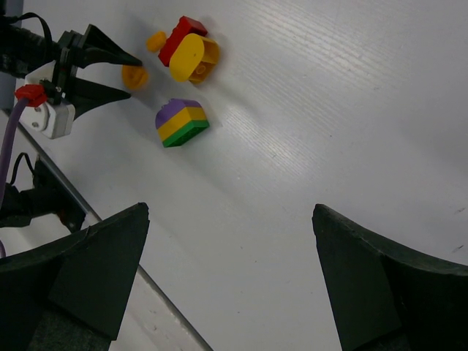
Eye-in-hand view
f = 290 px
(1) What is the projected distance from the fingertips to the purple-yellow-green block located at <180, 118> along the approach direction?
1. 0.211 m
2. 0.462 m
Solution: 1
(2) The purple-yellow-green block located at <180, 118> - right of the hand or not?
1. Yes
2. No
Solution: 2
